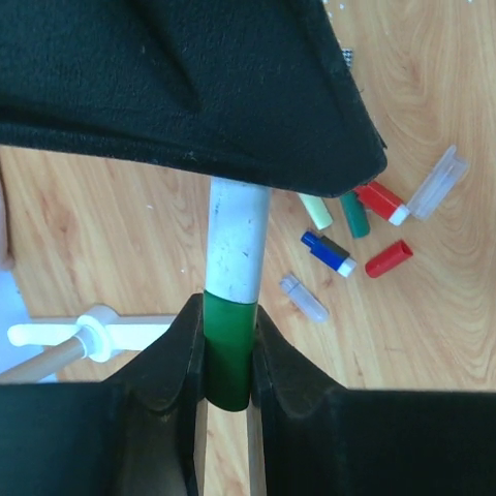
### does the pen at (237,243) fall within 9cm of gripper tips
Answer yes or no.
yes

